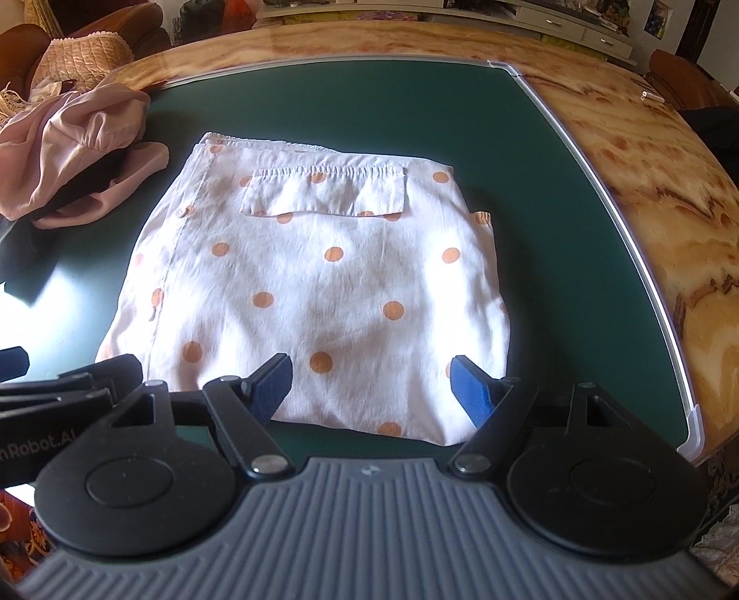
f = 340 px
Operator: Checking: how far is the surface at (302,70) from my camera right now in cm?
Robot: 41.9cm
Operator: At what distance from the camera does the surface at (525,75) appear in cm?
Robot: 47.8cm
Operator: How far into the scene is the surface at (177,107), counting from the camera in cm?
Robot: 37.8cm
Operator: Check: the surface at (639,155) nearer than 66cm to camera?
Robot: yep
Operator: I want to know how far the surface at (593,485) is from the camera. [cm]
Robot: 4.4cm
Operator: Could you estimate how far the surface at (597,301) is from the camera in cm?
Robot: 24.6cm
